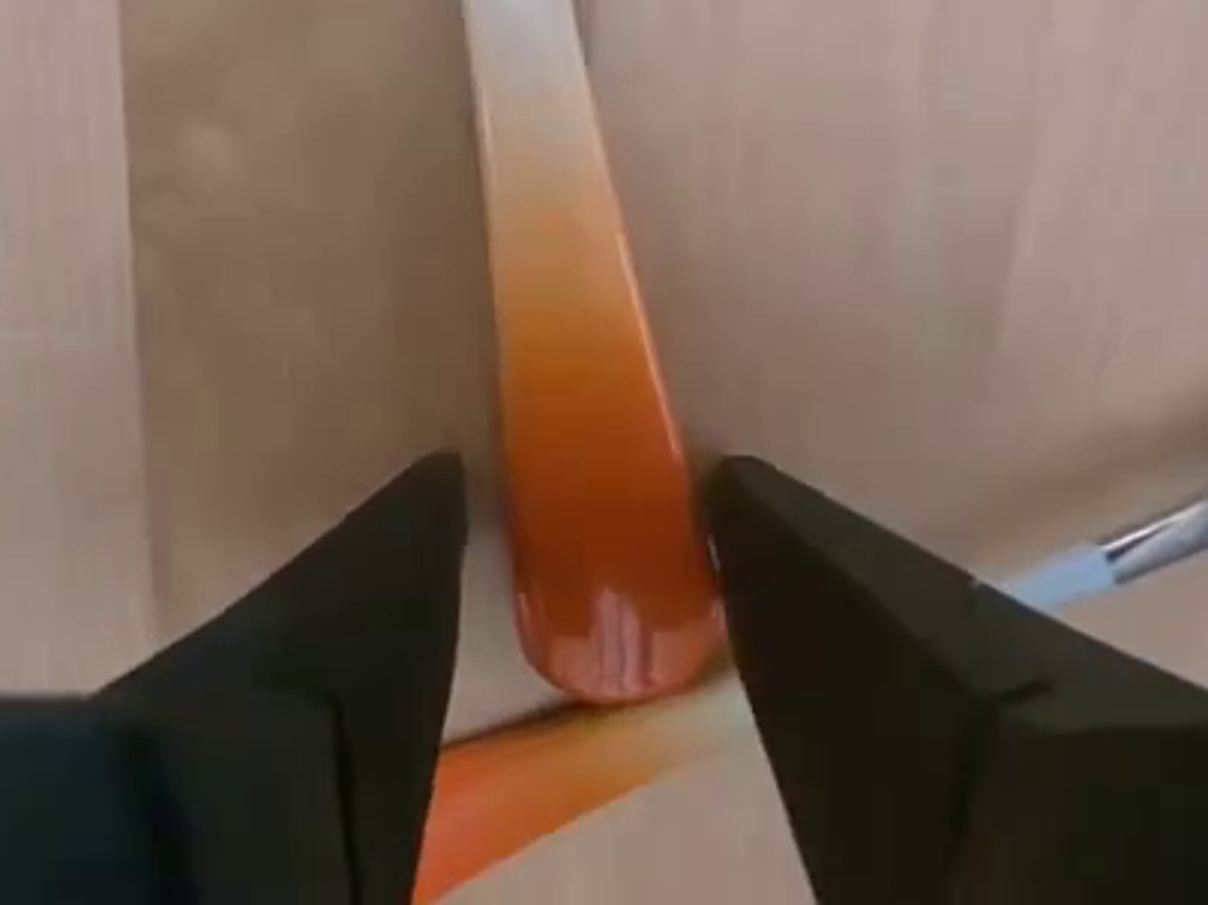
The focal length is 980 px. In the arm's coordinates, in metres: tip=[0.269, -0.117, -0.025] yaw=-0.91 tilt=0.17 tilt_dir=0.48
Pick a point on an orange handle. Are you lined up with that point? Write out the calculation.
Orange handle: pixel (562, 367)
Going straight down, the gripper lands at: (577, 525)
Error right in the image ≈ -0.004 m
Error up in the image ≈ 0.021 m
Image right, in the arm's axes = (cos(yaw), sin(yaw)) = (cos(-0.91), sin(-0.91)) = (0.614, -0.790)
Image up, in the arm's axes = (-sin(yaw), cos(yaw)) = (0.790, 0.614)
Move = error right × image right + error up × image up = -0.004 × (0.614, -0.790) + 0.021 × (0.790, 0.614) = (0.014, 0.016) m
Goal = tip + move = (0.269, -0.117) + (0.014, 0.016) = (0.283, -0.101) m
Distance to move = √(0.014² + 0.016²) = 0.021 m
Lined up (within 0.02 m)? 0.021 ≥ 0.02, so no
